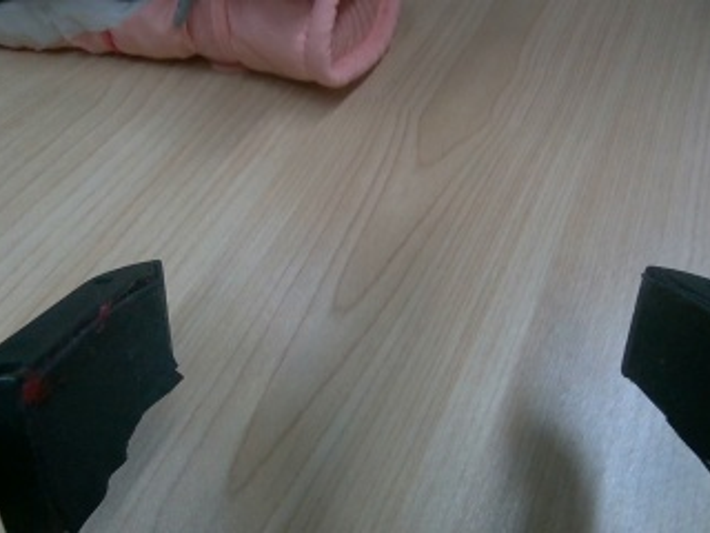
[INFO] range to the surface at <120, 451>: 0.073 m
[INFO] d_depth(the surface at <462, 451>, the surface at <74, 407>): 0.046 m
[INFO] distance from camera to the surface at <200, 398>: 0.119 m
[INFO] more remote of the surface at <420, 207> and the surface at <72, 312>: the surface at <420, 207>
[INFO] the surface at <245, 214> z-depth: 0.151 m
